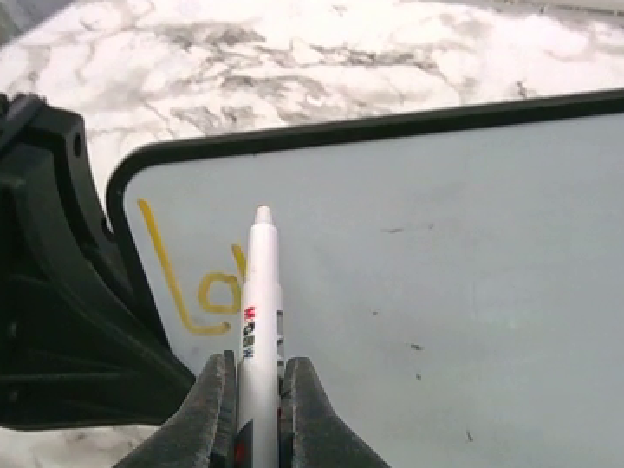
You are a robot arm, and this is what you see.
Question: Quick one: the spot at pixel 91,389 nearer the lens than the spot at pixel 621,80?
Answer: yes

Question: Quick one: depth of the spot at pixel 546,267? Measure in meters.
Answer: 0.206

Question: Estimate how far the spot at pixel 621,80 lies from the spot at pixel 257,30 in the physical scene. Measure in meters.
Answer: 0.282

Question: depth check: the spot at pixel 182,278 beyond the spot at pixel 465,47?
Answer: no

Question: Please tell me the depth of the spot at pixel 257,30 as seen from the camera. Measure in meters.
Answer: 0.574

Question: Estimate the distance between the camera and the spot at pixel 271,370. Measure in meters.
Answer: 0.139

